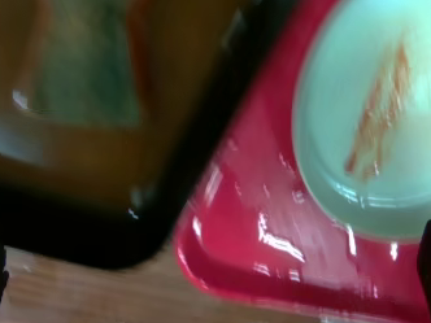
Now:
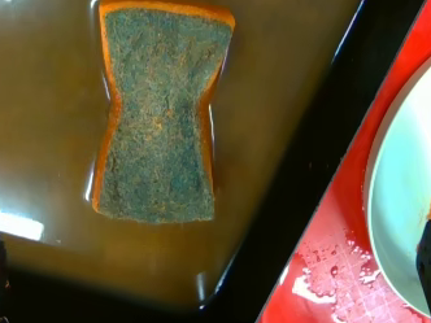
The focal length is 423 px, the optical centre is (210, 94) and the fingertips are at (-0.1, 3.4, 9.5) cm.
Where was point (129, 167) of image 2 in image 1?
[55, 69]
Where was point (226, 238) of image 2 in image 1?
[158, 144]
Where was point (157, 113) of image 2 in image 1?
[83, 17]
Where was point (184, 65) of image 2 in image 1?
out of view
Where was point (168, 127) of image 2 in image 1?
[94, 32]
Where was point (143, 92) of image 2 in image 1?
out of view
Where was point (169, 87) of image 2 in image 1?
out of view
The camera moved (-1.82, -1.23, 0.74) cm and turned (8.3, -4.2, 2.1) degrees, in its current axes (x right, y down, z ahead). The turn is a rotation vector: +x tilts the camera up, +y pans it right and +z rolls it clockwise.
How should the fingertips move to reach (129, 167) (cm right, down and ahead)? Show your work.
Match in image 1: (55, 69)
Lens distortion: small
With the camera's turn undone = (55, 69) rotated by (-8.3, 4.2, -2.1) degrees = (89, 135)
Parallax in x = 89 - 129 = -40 px
Pixels from centre = 89 - 210 = -121 px
Depth = (focal length * move right - pixels from centre * move ahead) / parallax = (423 * (-1.82) - (-121) * 0.74) / (-40) = (-769.86 - (-89.54)) / (-40) = -680.32 / (-40) = 17.0 cm
Right of the camera = (x - centre x) * depth / focal length = (129 - 210) * 17.0 / 423 = -3.3 cm
Down from the camera = (y - centre y) * depth / focal length = (167 - 94) * 17.0 / 423 = 2.9 cm
From the fingertips = (right, down, depth) - fingertips = (-3.3, 2.9, 17.0) - (-0.1, 3.4, 9.5) = (-3.2, -0.5, 7.5) cm
Is that point where the fingertips would close? no
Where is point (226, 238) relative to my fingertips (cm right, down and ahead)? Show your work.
Match in image 1: (158, 144)
Lens distortion: small
With the camera's turn undone = (158, 144) rotated by (-8.3, 4.2, -2.1) degrees = (191, 209)
Parallax in x = 191 - 226 = -35 px
Pixels from centre = 191 - 210 = -19 px
Depth = (focal length * move right - pixels from centre * move ahead) / parallax = (423 * (-1.82) - (-19) * 0.74) / (-35) = (-769.86 - (-14.06)) / (-35) = -755.8 / (-35) = 21.6 cm
Right of the camera = (x - centre x) * depth / focal length = (226 - 210) * 21.6 / 423 = 0.8 cm
Down from the camera = (y - centre y) * depth / focal length = (238 - 94) * 21.6 / 423 = 7.4 cm
From the fingertips = (right, down, depth) - fingertips = (0.8, 7.4, 21.6) - (-0.1, 3.4, 9.5) = (0.9, 4.0, 12.1) cm
Is that point where the fingertips would close? no
